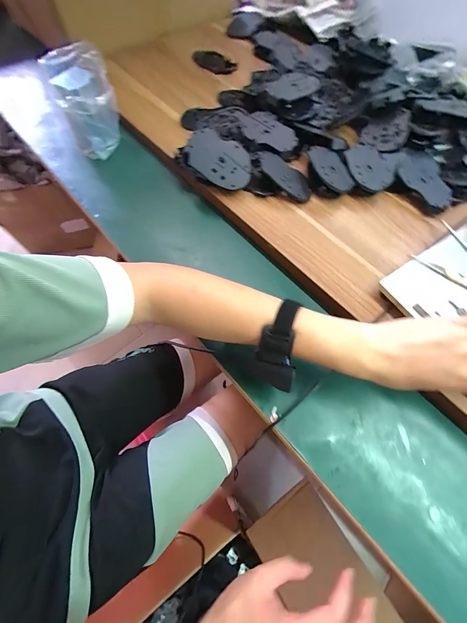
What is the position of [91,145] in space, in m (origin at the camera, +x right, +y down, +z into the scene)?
(-0.261, -0.306, 0.489)

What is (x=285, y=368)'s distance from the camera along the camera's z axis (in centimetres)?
30.6

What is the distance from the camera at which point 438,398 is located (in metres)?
0.346

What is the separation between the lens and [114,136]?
0.500m

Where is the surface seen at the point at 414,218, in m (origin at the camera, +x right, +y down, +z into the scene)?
(0.316, -0.162, 0.464)

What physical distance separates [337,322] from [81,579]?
505 mm

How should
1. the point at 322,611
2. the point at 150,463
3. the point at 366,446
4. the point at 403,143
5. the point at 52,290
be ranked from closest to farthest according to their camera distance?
the point at 52,290, the point at 322,611, the point at 366,446, the point at 150,463, the point at 403,143

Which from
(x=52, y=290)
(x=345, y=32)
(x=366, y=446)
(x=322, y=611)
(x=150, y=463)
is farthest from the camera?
(x=345, y=32)

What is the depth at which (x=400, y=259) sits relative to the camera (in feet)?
1.389

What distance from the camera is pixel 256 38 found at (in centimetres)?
67.9

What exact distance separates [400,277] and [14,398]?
634mm

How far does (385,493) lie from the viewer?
316 millimetres

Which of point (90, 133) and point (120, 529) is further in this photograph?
point (90, 133)

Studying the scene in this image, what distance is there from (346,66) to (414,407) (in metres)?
0.810

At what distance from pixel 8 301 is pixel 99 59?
443mm

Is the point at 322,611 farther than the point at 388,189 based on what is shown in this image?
No

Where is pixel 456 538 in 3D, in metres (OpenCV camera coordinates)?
(0.249, 0.254, 0.298)

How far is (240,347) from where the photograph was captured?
0.334 m

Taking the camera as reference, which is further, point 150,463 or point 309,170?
point 309,170

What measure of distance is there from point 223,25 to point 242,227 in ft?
2.333

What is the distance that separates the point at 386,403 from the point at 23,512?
0.500 m

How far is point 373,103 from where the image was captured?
0.531 meters

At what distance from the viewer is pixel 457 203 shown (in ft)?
1.578
